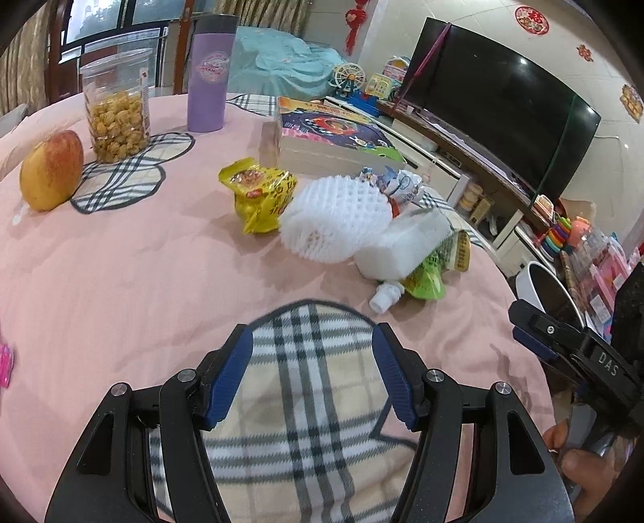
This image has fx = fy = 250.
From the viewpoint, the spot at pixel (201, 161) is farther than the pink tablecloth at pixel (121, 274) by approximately 11.6 cm.
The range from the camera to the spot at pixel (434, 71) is 103.0 cm.
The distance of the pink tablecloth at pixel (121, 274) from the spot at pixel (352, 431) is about 18.8 cm.
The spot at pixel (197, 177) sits 23.6 cm from the camera.
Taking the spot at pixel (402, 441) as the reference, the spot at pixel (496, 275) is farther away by 14.1 cm.
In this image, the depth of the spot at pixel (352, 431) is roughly 12.1 cm.
